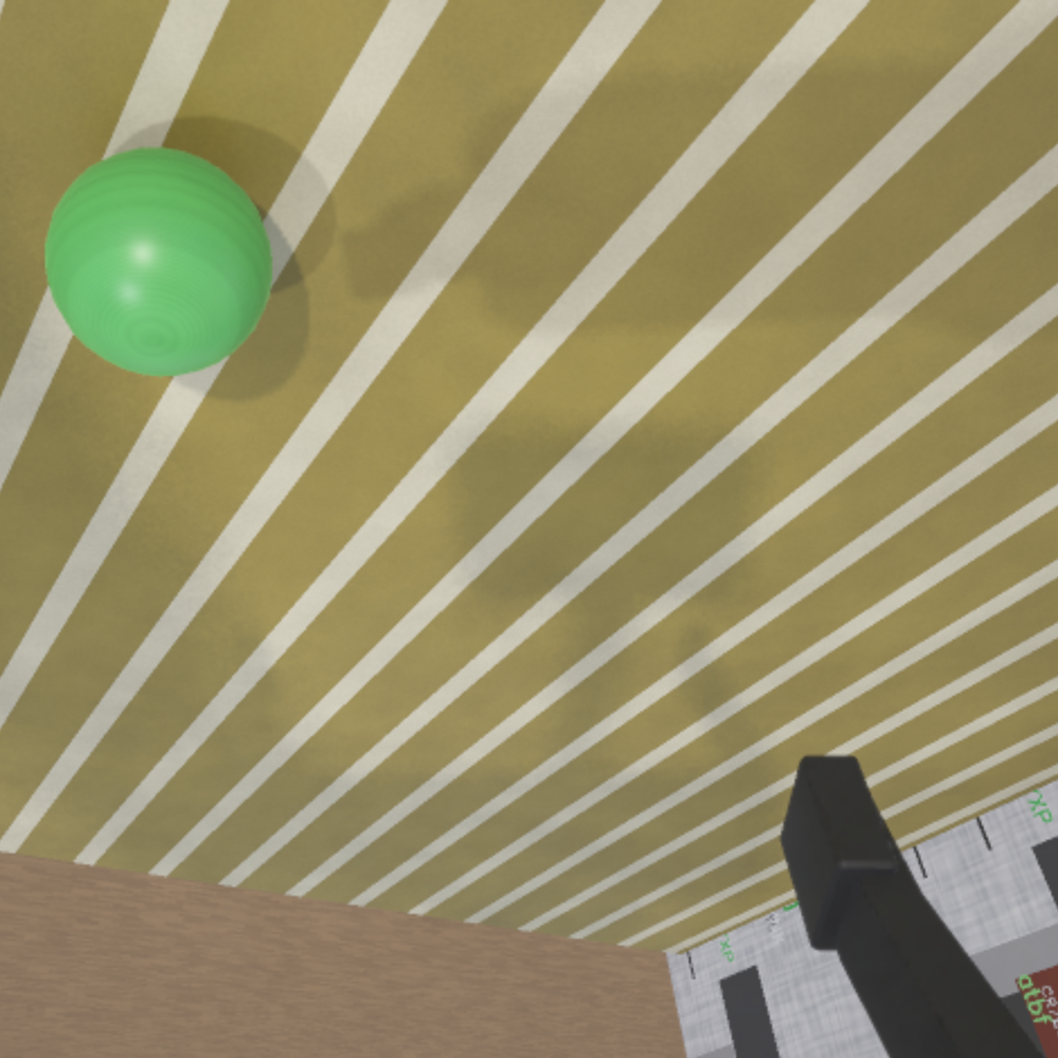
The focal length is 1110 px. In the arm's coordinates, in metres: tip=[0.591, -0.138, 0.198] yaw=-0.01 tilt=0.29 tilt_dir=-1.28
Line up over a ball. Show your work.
Ball: pixel (158, 262)
Spot straight below the gripper: (321, 146)
Offset right in the image: about -0.028 m
Offset up in the image: about 0.004 m
Image right, in the arm's axes = (cos(yaw), sin(yaw)) = (cos(-0.01), sin(-0.01)) = (1.000, -0.010)
Image up, in the arm's axes = (-sin(yaw), cos(yaw)) = (0.010, 1.000)
Move = offset right * image right + offset up * image up = -0.028 * (1.000, -0.010) + 0.004 * (0.010, 1.000) = (-0.028, 0.004) m
Target = tip + move = (0.591, -0.138) + (-0.028, 0.004) = (0.563, -0.134) m
Length of the move = sqrt((-0.028)^2 + 0.004^2) = 0.028 m
Lined up to begin with (within 0.02 m)? 0.028 >= 0.02, so no
